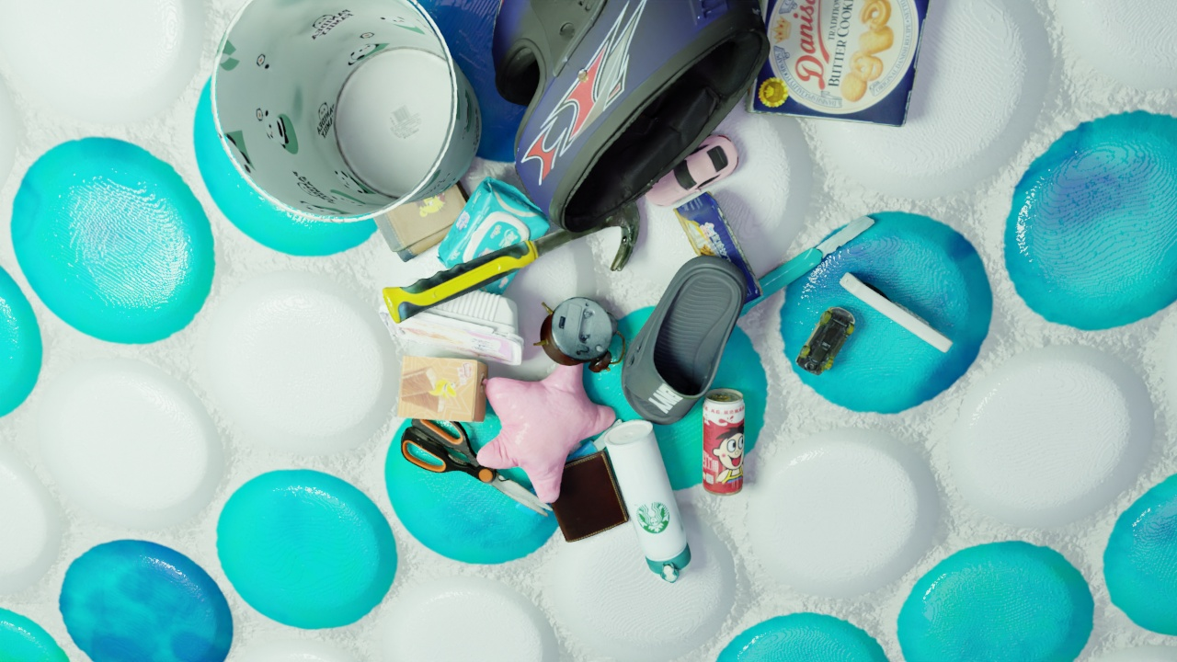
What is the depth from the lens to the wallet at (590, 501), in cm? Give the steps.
Opposite edges: (572, 460), (598, 533)
Real size parallel to the image plane ≈ 10.6 cm
Apparent size = √((598 − 572)² + (533 − 460)²) = 77 px
Focal length ≈ 840 px
Distance from the camera = focal length × real size / apparent size = 840 × 10.6 / 77 = 115.6 cm
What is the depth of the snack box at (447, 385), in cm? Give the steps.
Opposite edges: (399, 389), (484, 389)
Real size parallel to the image plane ≈ 10.9 cm
Apparent size = 484 − 399 = 85 px
Distance from the camera = focal length × real size / apparent size = 840 × 10.9 / 85 = 107.7 cm
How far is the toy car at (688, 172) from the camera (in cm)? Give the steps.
Opposite edges: (658, 206), (732, 141)
Real size parallel to the image plane ≈ 11.8 cm
Apparent size = √((732 − 658)² + (206 − 141)²) = 98 px
Distance from the camera = focal length × real size / apparent size = 840 × 11.8 / 98 = 101.1 cm
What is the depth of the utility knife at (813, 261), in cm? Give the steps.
Opposite edges: (743, 306), (873, 219)
Real size parallel to the image plane ≈ 19.5 cm
Apparent size = √((873 − 743)² + (306 − 219)²) = 156 px
Distance from the camera = focal length × real size / apparent size = 840 × 19.5 / 156 = 105.0 cm
